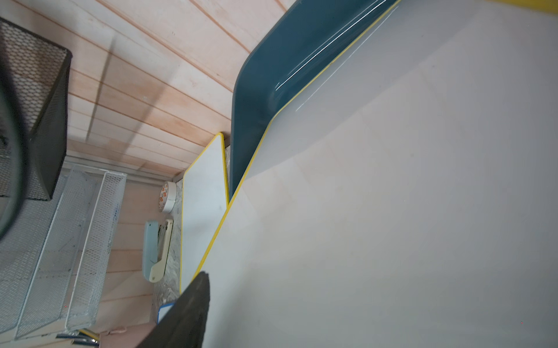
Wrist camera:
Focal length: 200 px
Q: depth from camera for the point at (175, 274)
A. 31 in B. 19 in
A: B
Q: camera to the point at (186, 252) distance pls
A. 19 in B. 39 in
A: A
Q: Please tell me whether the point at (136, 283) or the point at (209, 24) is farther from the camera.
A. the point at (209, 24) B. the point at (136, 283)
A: B
